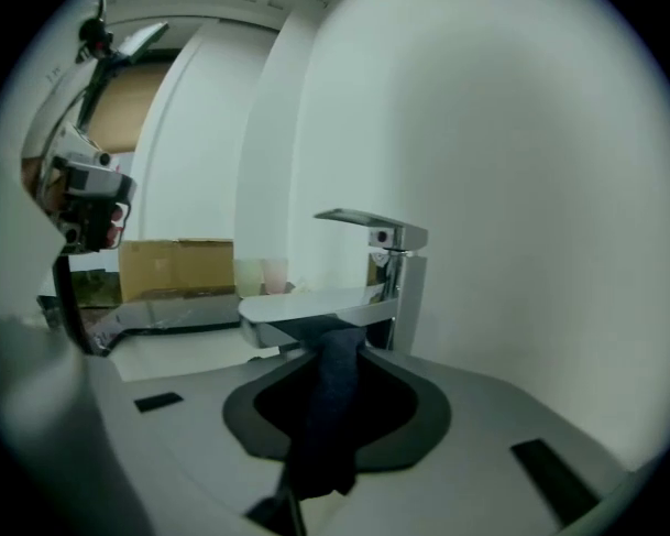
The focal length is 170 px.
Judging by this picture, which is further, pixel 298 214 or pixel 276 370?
pixel 298 214

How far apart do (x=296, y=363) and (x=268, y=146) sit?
0.717m

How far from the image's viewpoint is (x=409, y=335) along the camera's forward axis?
0.508ft

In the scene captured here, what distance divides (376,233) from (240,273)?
0.385 m

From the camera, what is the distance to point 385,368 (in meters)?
0.075

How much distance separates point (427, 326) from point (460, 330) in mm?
43

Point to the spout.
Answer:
(312, 309)

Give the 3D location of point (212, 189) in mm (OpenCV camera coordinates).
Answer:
(-649, -414, 719)

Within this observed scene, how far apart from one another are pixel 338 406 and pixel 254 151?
2.401 ft

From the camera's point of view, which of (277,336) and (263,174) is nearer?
(277,336)

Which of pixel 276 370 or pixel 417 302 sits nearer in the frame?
pixel 276 370

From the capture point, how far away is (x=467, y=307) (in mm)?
152

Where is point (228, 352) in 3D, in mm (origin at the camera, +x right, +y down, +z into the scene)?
(-167, 133, 218)

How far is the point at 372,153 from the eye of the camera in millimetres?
255

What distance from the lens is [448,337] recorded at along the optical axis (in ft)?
0.552

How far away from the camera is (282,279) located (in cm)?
46.3

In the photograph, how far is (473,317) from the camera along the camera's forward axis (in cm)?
14.5

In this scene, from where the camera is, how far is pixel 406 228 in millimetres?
123
